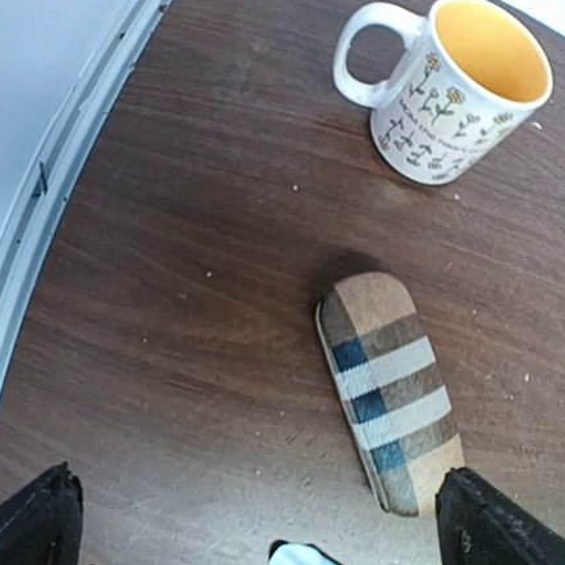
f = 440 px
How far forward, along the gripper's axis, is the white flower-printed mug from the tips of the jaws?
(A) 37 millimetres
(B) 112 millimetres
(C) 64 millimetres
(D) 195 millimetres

(D) 195 millimetres

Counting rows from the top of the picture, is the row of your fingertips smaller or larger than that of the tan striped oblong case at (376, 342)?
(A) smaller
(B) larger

(B) larger

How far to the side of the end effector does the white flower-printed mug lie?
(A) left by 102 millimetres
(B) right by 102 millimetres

(B) right by 102 millimetres

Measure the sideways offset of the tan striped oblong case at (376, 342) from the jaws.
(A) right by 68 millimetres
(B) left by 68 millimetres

(A) right by 68 millimetres

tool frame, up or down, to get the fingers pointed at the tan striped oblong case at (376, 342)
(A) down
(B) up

(A) down

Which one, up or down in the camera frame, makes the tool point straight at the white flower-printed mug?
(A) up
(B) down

(A) up

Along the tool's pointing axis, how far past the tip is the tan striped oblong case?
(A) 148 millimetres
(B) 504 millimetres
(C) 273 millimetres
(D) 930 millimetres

(A) 148 millimetres

